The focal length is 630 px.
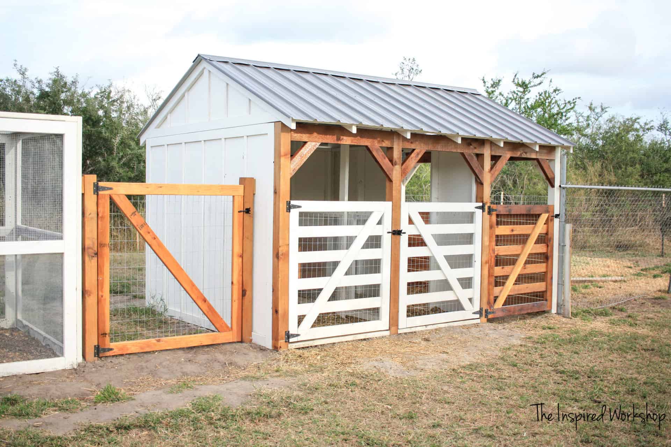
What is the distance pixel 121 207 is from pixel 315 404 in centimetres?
268

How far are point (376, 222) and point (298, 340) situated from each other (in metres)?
1.60

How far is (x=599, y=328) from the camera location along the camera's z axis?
8227 mm

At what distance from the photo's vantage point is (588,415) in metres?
4.79

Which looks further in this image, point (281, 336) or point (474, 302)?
point (474, 302)

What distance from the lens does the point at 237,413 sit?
15.0ft

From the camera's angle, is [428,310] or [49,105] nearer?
[428,310]

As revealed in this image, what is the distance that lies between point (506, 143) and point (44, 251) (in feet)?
19.4

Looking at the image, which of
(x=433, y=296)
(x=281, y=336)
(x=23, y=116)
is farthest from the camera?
(x=433, y=296)

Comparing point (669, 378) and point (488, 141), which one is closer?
point (669, 378)

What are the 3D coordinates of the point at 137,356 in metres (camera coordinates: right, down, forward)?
(-1.91, 1.28, 6.05)

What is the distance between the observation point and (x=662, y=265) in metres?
13.4

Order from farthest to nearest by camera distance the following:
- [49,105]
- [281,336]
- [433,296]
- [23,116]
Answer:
1. [49,105]
2. [433,296]
3. [281,336]
4. [23,116]

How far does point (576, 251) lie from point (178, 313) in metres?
7.02

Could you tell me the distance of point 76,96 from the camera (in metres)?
19.1

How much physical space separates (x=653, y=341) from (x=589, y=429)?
11.7 ft

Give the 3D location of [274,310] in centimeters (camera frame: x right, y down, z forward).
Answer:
(-63, 89, 641)

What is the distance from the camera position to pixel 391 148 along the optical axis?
23.9 feet

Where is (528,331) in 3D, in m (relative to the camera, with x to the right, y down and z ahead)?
(2.44, 1.37, 7.91)

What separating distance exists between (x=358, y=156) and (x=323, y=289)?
4413 millimetres

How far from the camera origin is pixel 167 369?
18.8 feet

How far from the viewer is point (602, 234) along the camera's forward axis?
1078 cm

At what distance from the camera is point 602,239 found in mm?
10812
